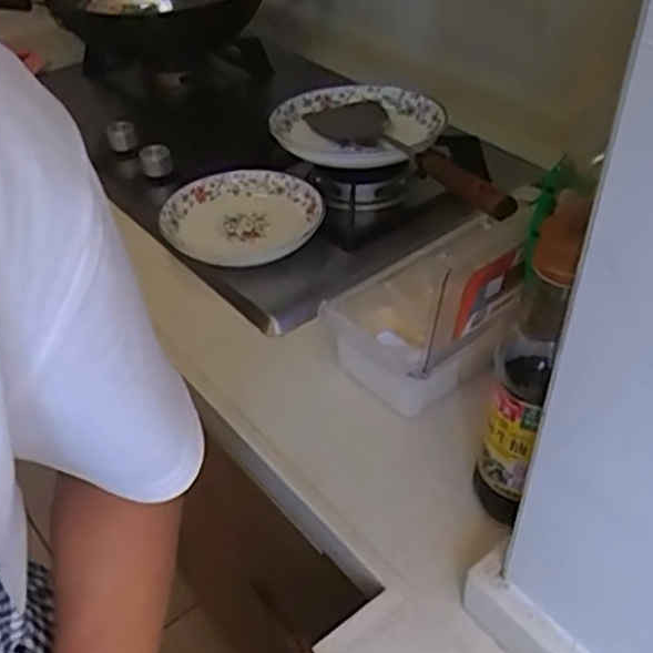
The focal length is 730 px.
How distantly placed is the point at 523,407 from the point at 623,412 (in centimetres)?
11.2

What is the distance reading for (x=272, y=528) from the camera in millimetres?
754

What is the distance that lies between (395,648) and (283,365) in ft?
0.923

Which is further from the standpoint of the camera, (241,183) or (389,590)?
(241,183)

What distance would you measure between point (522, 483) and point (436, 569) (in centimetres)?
8.6

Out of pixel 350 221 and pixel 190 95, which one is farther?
pixel 190 95

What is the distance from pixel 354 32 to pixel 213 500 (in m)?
0.731

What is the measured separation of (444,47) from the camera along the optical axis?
99.3cm

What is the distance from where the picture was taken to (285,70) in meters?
1.058

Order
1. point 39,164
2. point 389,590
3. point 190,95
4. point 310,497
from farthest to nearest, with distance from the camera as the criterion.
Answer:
point 190,95 > point 310,497 > point 389,590 > point 39,164

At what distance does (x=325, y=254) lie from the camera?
0.759 meters

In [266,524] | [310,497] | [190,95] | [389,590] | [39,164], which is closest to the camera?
[39,164]

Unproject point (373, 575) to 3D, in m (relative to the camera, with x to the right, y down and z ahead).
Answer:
(0.032, 0.172, 0.504)

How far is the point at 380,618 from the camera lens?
1.590ft

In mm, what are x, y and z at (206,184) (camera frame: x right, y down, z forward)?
(-133, -158, 818)

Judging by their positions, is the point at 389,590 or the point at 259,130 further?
the point at 259,130

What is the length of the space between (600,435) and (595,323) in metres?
0.100

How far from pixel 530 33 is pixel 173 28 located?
0.495m

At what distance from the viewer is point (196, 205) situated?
0.809m

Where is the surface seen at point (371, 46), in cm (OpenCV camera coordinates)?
(6.7, -41.6, 109.7)

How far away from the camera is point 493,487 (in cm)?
51.2

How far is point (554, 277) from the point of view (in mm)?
391

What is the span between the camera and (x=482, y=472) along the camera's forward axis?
51.5 cm
